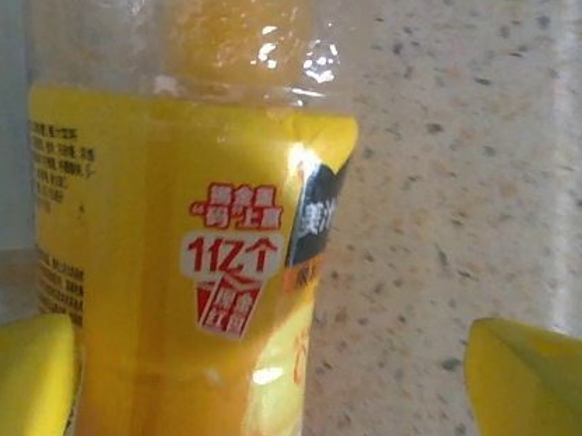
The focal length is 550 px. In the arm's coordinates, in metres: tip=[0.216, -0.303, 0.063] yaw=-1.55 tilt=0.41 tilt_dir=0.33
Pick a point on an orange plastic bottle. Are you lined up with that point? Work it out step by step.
Orange plastic bottle: pixel (192, 274)
Going straight down, the gripper lands at: (268, 347)
Gap right in the image ≈ -0.011 m
Gap up in the image ≈ 0.015 m
Image right, in the arm's axes = (cos(yaw), sin(yaw)) = (cos(-1.55), sin(-1.55)) = (0.021, -1.000)
Image up, in the arm's axes = (-sin(yaw), cos(yaw)) = (1.000, 0.021)
Move = gap right × image right + gap up × image up = -0.011 × (0.021, -1.000) + 0.015 × (1.000, 0.021) = (0.015, 0.011) m
Goal = tip + move = (0.216, -0.303) + (0.015, 0.011) = (0.231, -0.292) m
Length of the move = √(0.015² + 0.011²) = 0.019 m
Lined up (within 0.02 m)? 0.019 < 0.02, so yes
